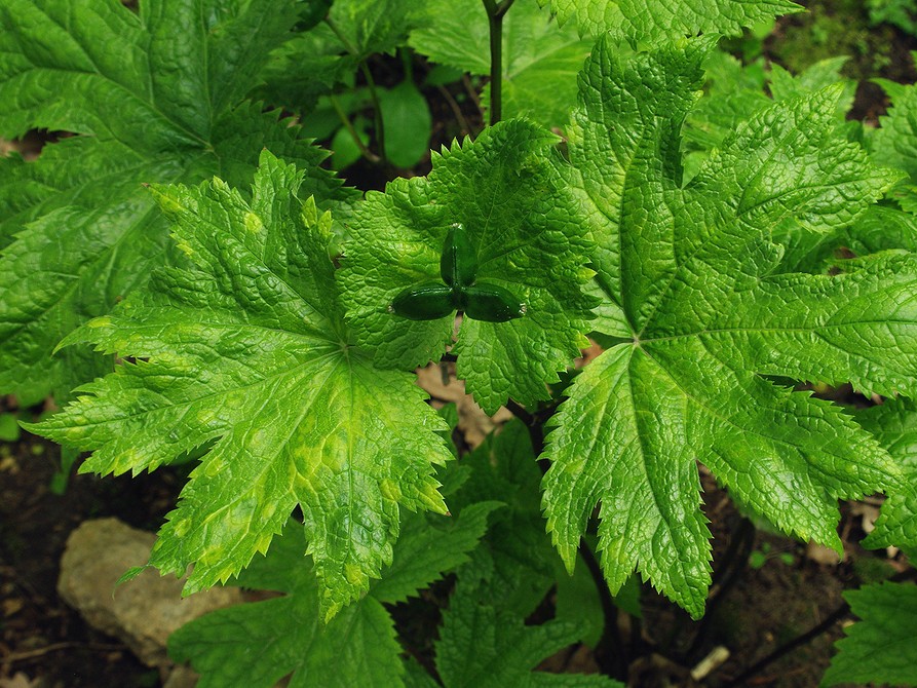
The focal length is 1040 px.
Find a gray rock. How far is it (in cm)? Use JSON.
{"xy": [134, 597], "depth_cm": 59.6}
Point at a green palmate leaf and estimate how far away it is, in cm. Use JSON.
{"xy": [728, 328], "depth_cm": 35.8}
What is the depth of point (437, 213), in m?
0.339
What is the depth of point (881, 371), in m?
0.341
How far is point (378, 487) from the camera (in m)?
0.341
